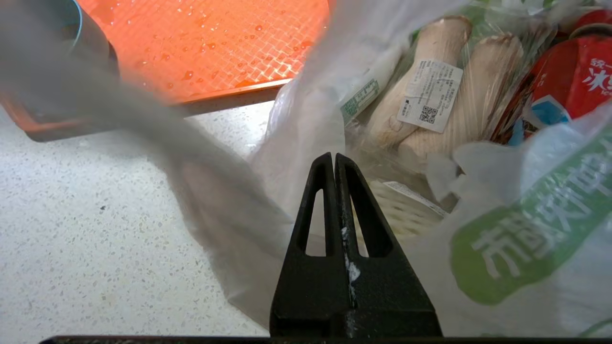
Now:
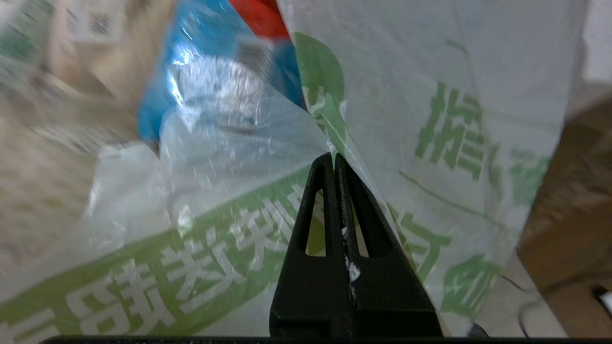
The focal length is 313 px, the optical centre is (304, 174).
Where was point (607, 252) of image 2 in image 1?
out of view
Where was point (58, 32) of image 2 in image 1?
[392, 111]
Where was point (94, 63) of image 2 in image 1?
[412, 139]
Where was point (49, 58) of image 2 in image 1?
[375, 126]
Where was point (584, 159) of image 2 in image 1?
out of view
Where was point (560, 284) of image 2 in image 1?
out of view
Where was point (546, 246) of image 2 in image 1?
out of view
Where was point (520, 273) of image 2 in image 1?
out of view
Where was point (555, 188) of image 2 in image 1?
out of view
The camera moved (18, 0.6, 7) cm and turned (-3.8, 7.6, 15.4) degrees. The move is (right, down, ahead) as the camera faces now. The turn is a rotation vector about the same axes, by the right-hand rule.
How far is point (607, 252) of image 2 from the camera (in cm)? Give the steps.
In image 1: out of view, so can't triangulate
Depth by eye ≈ 94.3 cm
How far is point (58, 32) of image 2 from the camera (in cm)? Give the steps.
In image 1: (392, 111)
Lens distortion: small
Without the rotation = (392, 111) rotated by (3.8, -7.6, -15.4) degrees = (328, 75)
Shift in x = 328 - 58 = 270 px
Pixels from centre = 328 - 304 = 24 px
Depth = (focal length × move right - pixels from centre × move ahead) / shift = (313 × 18 - 24 × 7) / 270 = (5634 - 168) / 270 = 5466 / 270 = 20.2 cm
